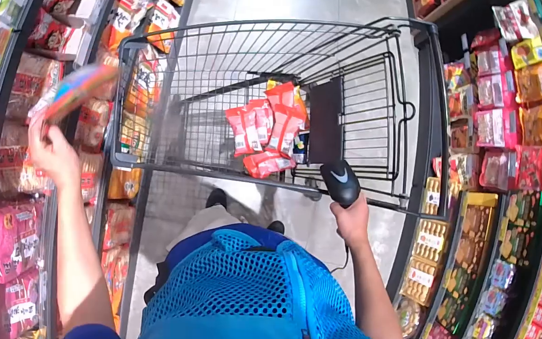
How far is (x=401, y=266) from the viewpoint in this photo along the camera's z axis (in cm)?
139.4

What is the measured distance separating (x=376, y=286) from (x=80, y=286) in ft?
1.586

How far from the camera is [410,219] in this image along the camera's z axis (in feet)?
4.701

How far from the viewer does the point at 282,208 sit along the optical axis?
143.5 cm

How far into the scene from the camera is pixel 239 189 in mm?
1446

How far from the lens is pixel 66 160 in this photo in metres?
0.359

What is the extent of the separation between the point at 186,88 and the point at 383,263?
1.527 m

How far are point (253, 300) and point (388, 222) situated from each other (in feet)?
4.775

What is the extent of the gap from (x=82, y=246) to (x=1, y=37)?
1.273ft

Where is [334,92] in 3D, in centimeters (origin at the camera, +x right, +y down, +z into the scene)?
(19.9, -23.2, 83.7)

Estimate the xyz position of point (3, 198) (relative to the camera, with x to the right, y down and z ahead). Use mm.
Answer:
(-593, 46, 434)

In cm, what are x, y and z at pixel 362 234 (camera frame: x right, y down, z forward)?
(18.6, 12.1, 54.1)

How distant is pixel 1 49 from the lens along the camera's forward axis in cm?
28.6

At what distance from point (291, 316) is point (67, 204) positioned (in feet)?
1.169

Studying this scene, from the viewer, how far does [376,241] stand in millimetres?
1514

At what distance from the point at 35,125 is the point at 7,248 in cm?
26.2

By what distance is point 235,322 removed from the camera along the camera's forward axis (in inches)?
9.16

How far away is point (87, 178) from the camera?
722mm
